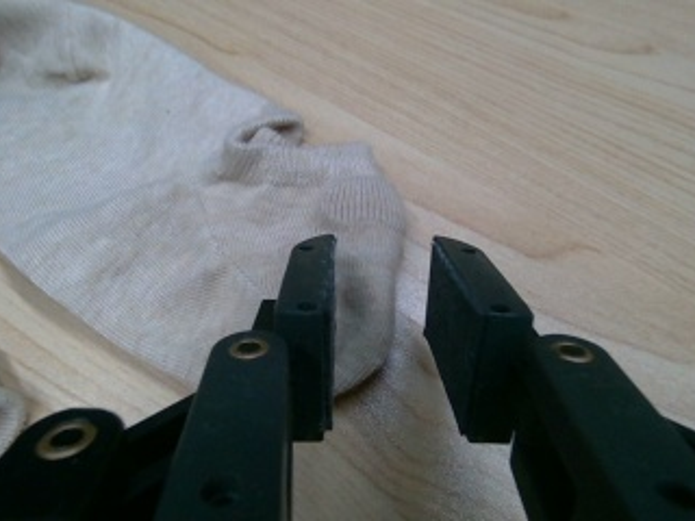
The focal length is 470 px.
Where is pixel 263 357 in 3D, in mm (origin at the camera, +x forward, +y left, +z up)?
(66, 12, -13)

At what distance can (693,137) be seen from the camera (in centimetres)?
14.9

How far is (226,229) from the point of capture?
0.365 feet

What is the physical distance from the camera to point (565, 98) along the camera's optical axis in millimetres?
157

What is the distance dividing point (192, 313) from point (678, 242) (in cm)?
12.7

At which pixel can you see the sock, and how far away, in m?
[211,205], 0.117 m

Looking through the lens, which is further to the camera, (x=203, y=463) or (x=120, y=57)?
(x=120, y=57)

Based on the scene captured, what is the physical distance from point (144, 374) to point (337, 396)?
0.141 feet

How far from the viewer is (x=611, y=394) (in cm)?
6.0

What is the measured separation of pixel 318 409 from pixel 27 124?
0.436 feet

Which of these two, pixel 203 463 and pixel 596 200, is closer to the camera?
pixel 203 463

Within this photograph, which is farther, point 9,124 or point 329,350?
point 9,124

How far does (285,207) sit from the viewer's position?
115 mm

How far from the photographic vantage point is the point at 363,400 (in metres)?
0.106

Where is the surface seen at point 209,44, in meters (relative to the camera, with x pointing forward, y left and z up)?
(0.171, 0.050, 0.079)

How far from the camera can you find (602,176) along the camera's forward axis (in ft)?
0.460

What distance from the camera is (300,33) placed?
174 mm

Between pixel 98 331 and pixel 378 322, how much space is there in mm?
64
